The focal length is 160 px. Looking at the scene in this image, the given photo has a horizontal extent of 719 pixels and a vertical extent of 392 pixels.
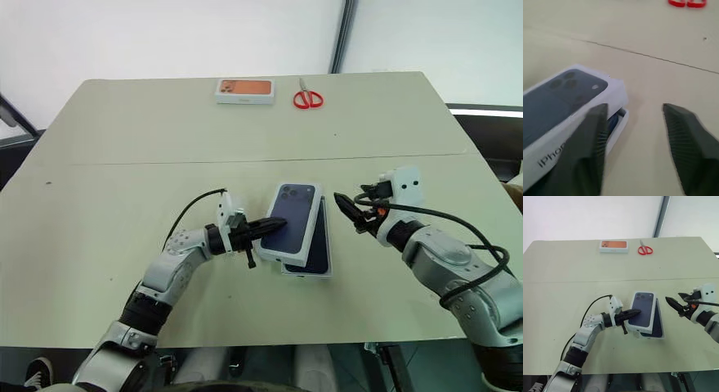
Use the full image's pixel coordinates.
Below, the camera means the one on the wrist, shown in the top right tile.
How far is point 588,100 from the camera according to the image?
0.448 ft

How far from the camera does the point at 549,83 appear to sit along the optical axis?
6.39 inches

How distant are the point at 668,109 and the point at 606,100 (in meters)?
0.063

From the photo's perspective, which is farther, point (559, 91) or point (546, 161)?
point (559, 91)

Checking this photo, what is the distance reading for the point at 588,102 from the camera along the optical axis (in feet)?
0.440

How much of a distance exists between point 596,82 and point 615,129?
48 millimetres

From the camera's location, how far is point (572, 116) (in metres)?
0.123

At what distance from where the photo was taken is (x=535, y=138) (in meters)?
0.110

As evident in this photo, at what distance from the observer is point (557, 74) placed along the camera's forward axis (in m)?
0.171

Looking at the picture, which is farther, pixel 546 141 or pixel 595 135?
pixel 546 141

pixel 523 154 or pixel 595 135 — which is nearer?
pixel 595 135

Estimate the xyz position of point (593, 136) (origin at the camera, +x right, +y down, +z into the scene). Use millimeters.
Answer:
(-11, 16, 66)

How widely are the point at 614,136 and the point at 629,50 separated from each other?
166 mm

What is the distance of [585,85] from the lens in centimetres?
15.3

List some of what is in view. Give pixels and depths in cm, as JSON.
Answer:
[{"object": "phone", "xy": [615, 121], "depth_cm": 14.6}]

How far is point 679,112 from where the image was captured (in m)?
0.079

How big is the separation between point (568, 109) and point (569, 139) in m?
0.067

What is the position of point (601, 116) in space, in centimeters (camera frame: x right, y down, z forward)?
(-1.0, 0.9, 8.0)
